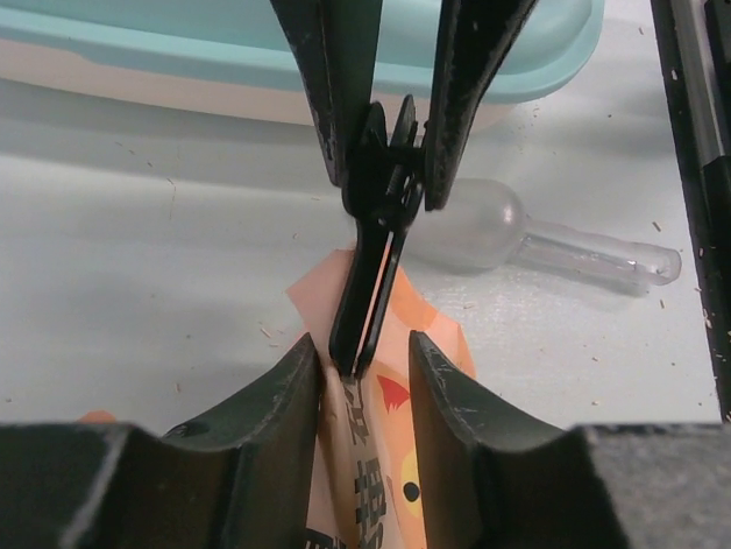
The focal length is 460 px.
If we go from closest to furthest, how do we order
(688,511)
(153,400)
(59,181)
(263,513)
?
(688,511) < (263,513) < (153,400) < (59,181)

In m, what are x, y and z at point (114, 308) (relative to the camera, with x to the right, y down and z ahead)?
(-0.159, 0.021, 0.287)

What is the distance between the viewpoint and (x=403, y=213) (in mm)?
126

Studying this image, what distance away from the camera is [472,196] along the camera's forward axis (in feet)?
0.999

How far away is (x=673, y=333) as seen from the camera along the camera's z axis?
13.06 inches

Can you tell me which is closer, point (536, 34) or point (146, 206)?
point (536, 34)

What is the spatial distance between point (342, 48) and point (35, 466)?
0.090 m

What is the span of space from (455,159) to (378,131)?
0.115 feet

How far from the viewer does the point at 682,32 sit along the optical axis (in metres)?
0.417

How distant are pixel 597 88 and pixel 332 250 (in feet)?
0.892

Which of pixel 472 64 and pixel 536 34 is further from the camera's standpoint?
pixel 536 34

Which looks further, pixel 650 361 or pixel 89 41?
pixel 650 361

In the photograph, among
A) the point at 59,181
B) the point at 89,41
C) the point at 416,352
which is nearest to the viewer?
the point at 416,352

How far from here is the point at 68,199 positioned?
0.302 metres

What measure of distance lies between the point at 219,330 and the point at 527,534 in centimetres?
26.9

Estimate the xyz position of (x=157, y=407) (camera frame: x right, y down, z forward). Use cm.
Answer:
(-12.6, 8.1, 27.5)

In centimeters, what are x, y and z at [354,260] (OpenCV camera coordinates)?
(-0.3, -0.4, 12.8)

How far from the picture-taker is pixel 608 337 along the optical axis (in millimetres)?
324

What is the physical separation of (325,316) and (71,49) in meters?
0.217

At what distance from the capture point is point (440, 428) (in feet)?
0.263

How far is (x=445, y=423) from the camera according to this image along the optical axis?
76 mm

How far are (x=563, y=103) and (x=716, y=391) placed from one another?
250mm

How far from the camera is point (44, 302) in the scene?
28.3 cm
